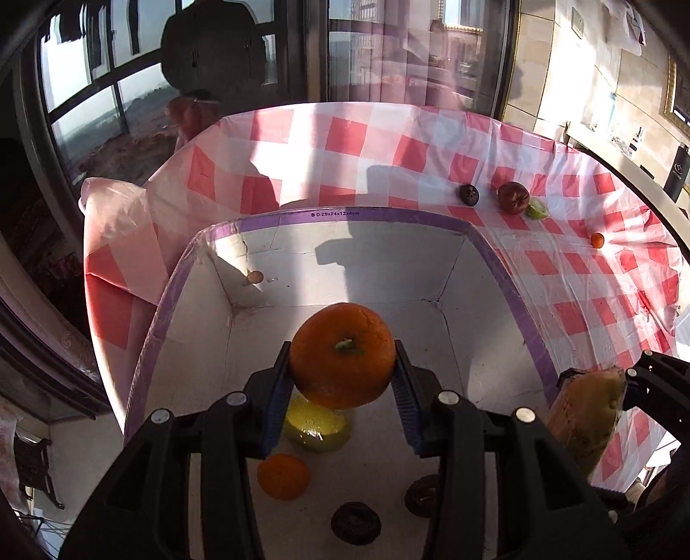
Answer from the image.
Of the small orange at <281, 475> and the orange fruit at <343, 349>, the more distant from the viewpoint is the small orange.
The real width of the orange fruit at <343, 349> is roughly 0.041m.
